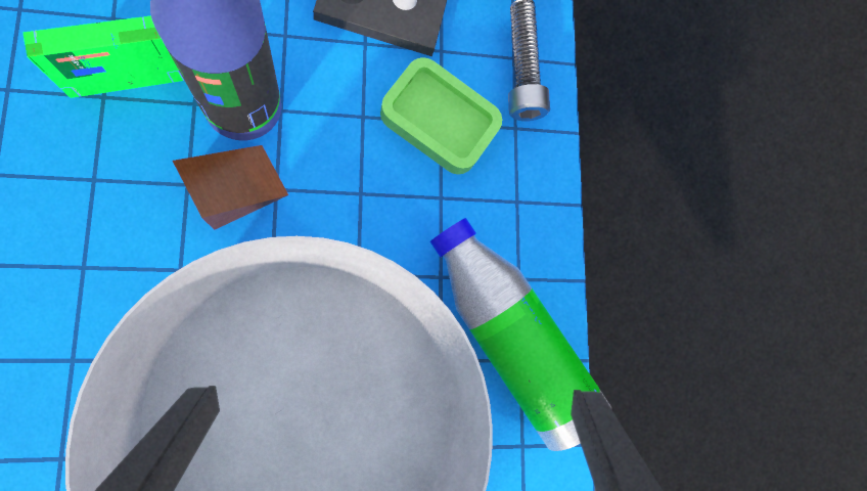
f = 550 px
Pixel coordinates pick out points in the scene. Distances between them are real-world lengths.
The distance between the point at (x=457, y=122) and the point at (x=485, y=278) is 13.0 cm.
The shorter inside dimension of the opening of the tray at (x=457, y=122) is 4.3 cm.
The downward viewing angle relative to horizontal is 76 deg.
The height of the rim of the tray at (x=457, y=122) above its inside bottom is 0.8 cm.
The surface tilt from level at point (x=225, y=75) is 90 deg.
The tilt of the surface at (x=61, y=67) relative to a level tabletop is 90 deg.
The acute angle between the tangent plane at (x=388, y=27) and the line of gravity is 89 deg.
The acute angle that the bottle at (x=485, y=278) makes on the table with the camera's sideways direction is 56 deg.
